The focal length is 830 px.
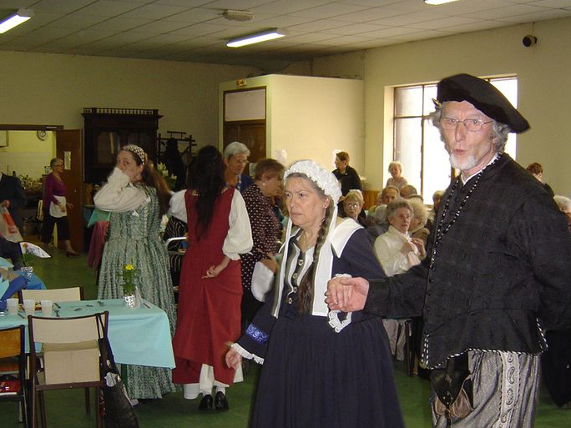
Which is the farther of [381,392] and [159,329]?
[159,329]

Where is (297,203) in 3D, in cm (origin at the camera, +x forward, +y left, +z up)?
(316, -5, 4)

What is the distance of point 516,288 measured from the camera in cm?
225

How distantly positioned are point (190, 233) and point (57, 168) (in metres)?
9.74

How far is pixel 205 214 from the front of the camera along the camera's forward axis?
5208mm

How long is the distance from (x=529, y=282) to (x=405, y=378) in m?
4.04

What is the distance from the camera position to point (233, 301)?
534cm

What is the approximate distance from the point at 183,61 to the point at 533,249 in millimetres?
14956

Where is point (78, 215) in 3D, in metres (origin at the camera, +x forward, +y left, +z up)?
(14.55, 3.61, -0.03)

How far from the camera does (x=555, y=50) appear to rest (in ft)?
36.1

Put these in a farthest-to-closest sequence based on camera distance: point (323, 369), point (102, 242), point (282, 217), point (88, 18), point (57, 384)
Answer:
point (88, 18)
point (282, 217)
point (102, 242)
point (57, 384)
point (323, 369)

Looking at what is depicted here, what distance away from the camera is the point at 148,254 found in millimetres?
5361

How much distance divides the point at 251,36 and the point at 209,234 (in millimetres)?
8044

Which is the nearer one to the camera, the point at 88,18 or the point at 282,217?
the point at 282,217

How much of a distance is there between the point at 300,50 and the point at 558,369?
33.8 ft

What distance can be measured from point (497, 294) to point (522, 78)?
988 centimetres

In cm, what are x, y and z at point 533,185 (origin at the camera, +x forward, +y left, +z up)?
(228, -69, 8)

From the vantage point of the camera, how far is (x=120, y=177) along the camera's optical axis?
5280 mm

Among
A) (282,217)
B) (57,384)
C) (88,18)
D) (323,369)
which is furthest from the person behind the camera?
(88,18)

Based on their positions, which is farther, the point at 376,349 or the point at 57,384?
the point at 57,384

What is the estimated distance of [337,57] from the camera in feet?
49.9

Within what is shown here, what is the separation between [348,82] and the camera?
14601 millimetres

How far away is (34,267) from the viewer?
471 inches
